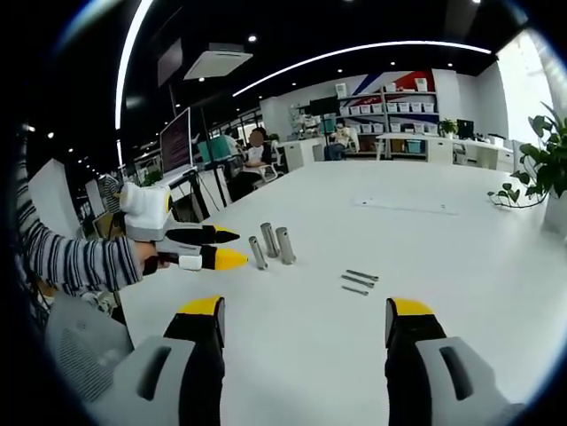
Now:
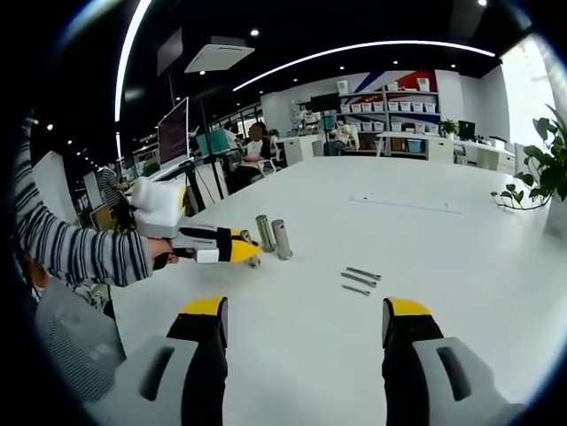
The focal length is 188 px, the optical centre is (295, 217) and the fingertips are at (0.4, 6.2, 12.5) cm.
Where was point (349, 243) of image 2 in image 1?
[349, 247]
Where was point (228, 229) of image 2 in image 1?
[237, 235]
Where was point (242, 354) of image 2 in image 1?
[242, 356]
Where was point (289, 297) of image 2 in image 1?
[292, 299]
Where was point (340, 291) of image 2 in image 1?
[341, 293]
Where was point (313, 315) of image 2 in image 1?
[315, 315]
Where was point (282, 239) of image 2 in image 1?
[285, 245]
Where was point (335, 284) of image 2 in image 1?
[335, 286]
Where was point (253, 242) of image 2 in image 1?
[258, 248]
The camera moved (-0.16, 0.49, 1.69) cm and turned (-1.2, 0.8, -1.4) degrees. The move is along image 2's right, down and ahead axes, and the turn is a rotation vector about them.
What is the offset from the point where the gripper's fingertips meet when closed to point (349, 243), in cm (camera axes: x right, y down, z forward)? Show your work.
Same point in image 1: (349, 247)
Lens distortion: small
Without the rotation = (349, 247) rotated by (1.2, -0.8, 1.4) degrees = (345, 244)
Shift in x = 345 - 349 = -4 px, too small to triangulate
Depth ≈ 31.0 cm
Right of the camera ≈ 9.3 cm
Down from the camera ≈ 4.5 cm
Offset = (right, down, depth) - fingertips = (9.3, 4.5, 31.0) - (0.4, 6.2, 12.5) = (8.9, -1.7, 18.5) cm
Between the fingers? no
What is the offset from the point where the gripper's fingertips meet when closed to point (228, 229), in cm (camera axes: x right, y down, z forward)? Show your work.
Same point in image 1: (237, 235)
Lens distortion: small
Without the rotation = (237, 235) rotated by (1.2, -0.8, 1.4) degrees = (234, 230)
Shift in x = 234 - 228 = 6 px, too small to triangulate
Depth ≈ 28.5 cm
Right of the camera ≈ -10.7 cm
Down from the camera ≈ 2.0 cm
Offset = (right, down, depth) - fingertips = (-10.7, 2.0, 28.5) - (0.4, 6.2, 12.5) = (-11.1, -4.2, 16.0) cm
Between the fingers? no
